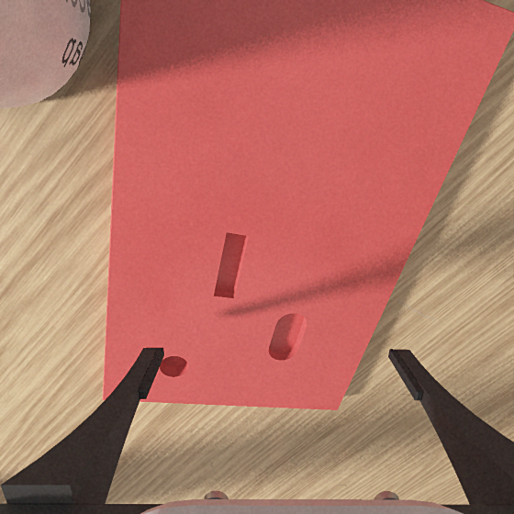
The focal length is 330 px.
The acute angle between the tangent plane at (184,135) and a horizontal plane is 0°.
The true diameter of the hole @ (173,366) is 14 mm.
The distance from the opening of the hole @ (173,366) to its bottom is 7 mm.
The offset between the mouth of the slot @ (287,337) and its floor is 5 mm.
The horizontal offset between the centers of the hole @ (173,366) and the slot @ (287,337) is 57 mm.
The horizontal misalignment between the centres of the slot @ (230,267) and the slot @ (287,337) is 49 mm.
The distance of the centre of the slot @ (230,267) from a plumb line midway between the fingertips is 34 mm.
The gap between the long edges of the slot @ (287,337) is 15 mm.
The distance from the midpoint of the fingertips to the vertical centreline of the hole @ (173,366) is 52 mm.
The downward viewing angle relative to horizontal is 63°.
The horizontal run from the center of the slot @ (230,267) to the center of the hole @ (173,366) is 61 mm.
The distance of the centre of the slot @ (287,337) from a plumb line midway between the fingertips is 16 mm.
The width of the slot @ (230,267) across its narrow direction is 9 mm.
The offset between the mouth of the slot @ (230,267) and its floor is 6 mm.
